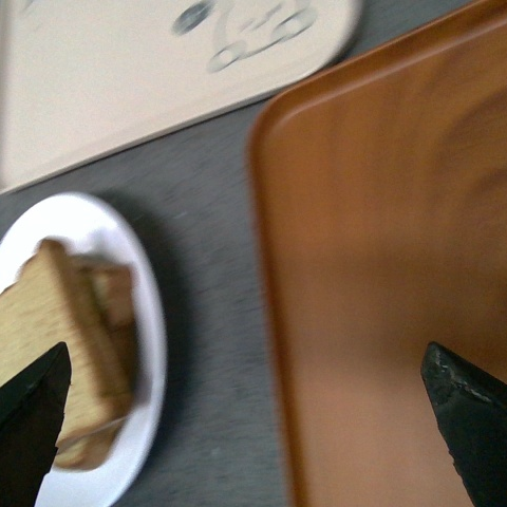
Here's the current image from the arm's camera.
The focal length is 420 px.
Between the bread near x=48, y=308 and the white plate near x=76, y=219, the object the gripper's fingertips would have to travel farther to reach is the white plate.
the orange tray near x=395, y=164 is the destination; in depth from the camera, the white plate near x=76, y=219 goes closer
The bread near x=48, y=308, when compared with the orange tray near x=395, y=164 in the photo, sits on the left.
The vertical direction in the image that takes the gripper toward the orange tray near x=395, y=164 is up.
